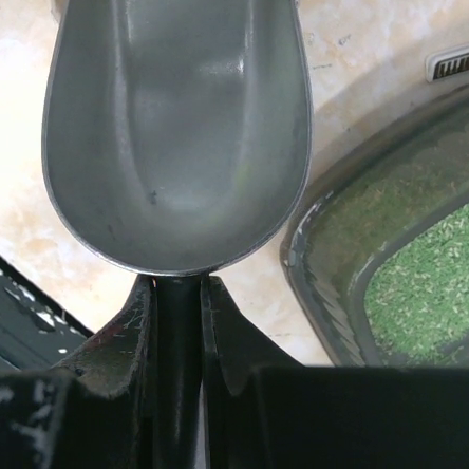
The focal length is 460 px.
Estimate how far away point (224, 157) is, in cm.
15.7
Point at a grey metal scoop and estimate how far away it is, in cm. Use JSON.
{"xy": [176, 123], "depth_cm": 15.9}
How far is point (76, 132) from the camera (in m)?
0.14
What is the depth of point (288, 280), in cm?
33.8
